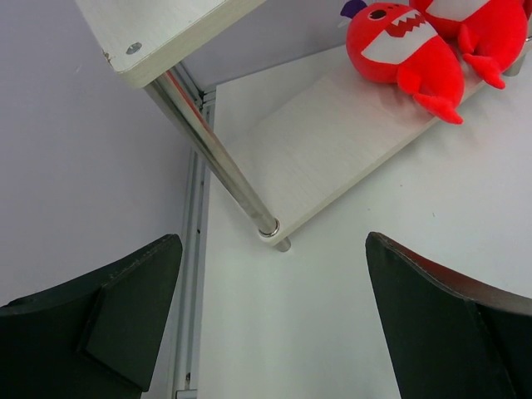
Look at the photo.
Does the hand's line of travel pass the metal shelf leg seen at (165, 91) at a distance of 5 cm or less? No.
how much further forward from fingertips to the metal shelf leg seen at (165, 91) 12.9 cm.
